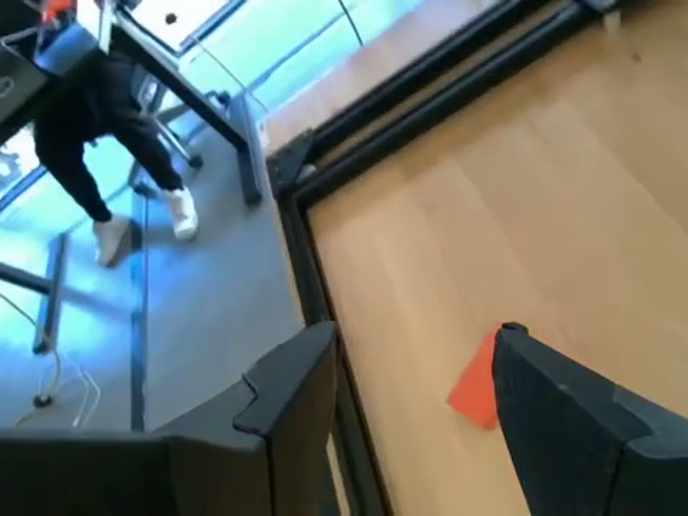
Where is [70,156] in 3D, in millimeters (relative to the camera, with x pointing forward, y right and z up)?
(2089, -1186, 440)

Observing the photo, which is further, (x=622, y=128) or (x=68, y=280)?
(x=68, y=280)

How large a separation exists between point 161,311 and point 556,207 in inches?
71.39

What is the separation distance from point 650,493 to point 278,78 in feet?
7.744

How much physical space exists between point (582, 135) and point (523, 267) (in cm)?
11.5

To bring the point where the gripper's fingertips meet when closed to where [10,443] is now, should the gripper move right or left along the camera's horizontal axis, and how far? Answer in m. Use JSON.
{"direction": "left", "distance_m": 0.042}

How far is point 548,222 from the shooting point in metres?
0.325

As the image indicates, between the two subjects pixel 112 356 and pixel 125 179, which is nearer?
pixel 112 356

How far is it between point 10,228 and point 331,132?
3.366m

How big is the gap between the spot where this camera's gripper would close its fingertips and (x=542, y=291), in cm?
22.9

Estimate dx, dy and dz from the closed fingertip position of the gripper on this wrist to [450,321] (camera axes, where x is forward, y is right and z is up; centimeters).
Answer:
(22.3, 6.1, -2.6)

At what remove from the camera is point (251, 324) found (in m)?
1.584

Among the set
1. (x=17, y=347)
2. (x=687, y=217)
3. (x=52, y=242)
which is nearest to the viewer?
(x=687, y=217)

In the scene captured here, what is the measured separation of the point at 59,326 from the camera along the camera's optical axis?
2254 mm

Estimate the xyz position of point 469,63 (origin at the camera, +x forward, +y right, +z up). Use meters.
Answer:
(0.425, 0.117, 0.180)

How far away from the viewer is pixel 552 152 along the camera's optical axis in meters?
0.348

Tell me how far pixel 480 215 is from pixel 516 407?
11.40 inches

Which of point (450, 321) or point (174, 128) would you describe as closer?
point (450, 321)

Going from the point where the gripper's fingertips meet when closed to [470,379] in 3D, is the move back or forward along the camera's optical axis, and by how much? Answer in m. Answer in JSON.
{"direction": "forward", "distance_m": 0.196}

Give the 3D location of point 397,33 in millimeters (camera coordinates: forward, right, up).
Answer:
(508, 60, 247)

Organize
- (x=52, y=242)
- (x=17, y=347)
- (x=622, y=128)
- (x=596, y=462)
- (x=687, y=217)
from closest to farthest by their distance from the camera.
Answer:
(x=596, y=462) → (x=687, y=217) → (x=622, y=128) → (x=17, y=347) → (x=52, y=242)

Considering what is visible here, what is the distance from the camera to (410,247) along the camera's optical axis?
1.248 ft

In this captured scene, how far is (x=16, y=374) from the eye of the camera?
2.242 meters

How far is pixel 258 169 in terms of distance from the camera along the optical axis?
198.8 cm

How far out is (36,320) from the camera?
7.709 feet

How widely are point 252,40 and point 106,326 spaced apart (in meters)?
1.630

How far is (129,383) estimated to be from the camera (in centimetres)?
179.3
